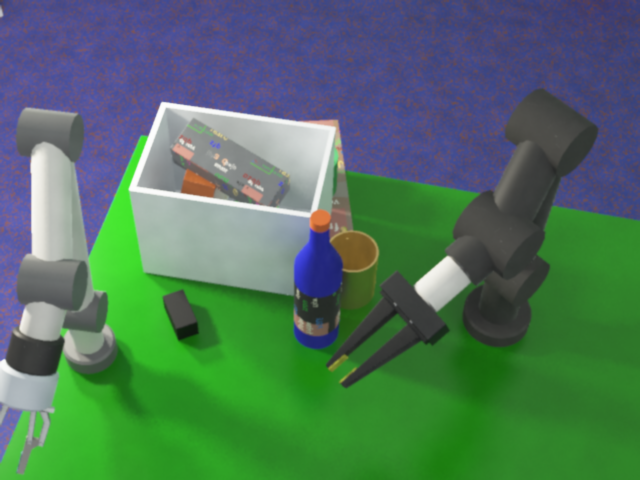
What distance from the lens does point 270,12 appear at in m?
3.715

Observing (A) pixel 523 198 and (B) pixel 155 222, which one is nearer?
(A) pixel 523 198

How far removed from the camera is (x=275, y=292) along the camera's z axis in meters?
1.870

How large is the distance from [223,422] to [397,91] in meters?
1.975

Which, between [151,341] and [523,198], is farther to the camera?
[151,341]

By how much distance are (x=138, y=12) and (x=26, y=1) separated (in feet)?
1.287

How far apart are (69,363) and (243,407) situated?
0.964 ft

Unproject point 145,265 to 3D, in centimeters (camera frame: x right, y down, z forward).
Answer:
(-30.3, 4.4, 187.5)

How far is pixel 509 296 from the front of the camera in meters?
1.694

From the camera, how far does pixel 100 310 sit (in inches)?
66.01

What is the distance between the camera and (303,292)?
5.543ft

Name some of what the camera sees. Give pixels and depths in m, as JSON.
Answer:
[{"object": "bottle", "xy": [317, 286], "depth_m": 1.664}]

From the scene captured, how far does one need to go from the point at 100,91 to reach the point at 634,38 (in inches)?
70.80

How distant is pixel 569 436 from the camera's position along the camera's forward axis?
1715 millimetres

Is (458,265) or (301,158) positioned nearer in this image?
(458,265)

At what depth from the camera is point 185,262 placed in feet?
6.059

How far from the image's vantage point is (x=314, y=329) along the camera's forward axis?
175.8cm

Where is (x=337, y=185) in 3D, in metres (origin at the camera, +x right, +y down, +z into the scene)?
(0.033, -0.102, 2.026)
